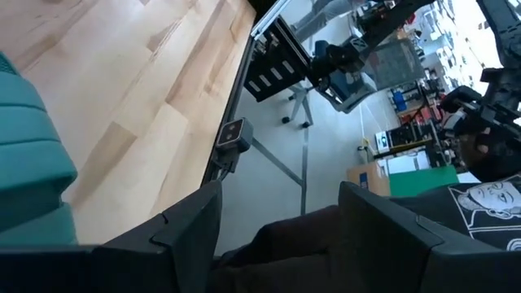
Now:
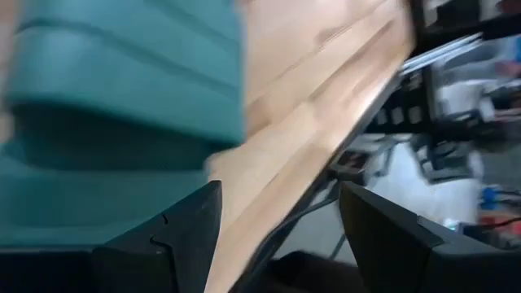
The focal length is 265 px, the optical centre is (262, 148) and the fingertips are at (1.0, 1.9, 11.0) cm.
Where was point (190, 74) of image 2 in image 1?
out of view
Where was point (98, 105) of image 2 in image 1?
out of view
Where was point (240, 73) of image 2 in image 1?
[50, 123]
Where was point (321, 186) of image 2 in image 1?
[216, 165]
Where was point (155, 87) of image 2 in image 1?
out of view
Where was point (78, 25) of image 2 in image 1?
out of view
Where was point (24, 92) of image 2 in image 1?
out of view
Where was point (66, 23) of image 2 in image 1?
out of view
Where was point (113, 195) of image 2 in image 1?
out of view
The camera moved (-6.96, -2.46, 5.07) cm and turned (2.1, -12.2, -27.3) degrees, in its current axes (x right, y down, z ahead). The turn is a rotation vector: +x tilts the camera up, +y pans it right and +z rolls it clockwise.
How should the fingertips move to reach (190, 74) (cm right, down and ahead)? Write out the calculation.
Same point in image 1: out of view, so can't triangulate
Depth by eye ≈ 12.4 cm
Right of the camera = (x - centre x) * depth / focal length = (190 - 262) * 12.4 / 265 = -3.4 cm
Down from the camera = (y - centre y) * depth / focal length = (74 - 148) * 12.4 / 265 = -3.5 cm
Offset = (right, down, depth) - fingertips = (-3.4, -3.5, 12.4) - (1.0, 1.9, 11.0) = (-4.4, -5.4, 1.4) cm
If I closed now, would that point be between the fingertips? no
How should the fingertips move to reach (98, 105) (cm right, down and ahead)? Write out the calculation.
Same point in image 1: out of view, so can't triangulate
Depth by eye ≈ 9.9 cm
Right of the camera = (x - centre x) * depth / focal length = (98 - 262) * 9.9 / 265 = -6.1 cm
Down from the camera = (y - centre y) * depth / focal length = (105 - 148) * 9.9 / 265 = -1.6 cm
Offset = (right, down, depth) - fingertips = (-6.1, -1.6, 9.9) - (1.0, 1.9, 11.0) = (-7.1, -3.5, -1.1) cm
If I closed now, would that point be between the fingertips? no
